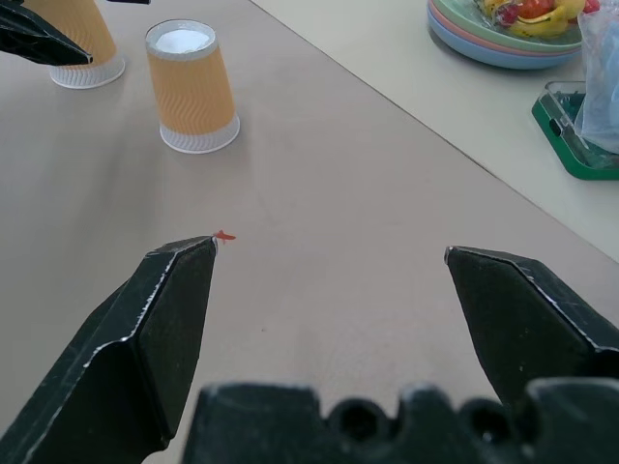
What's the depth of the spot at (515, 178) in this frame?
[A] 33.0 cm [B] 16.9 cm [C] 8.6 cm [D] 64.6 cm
A

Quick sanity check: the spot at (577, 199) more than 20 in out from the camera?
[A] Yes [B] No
B

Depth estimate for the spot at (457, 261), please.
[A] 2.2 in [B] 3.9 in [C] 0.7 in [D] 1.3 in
B

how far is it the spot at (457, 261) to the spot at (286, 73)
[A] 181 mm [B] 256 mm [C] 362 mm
C

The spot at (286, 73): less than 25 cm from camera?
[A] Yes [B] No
B

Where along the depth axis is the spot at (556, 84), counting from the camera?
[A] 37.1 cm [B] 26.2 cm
A

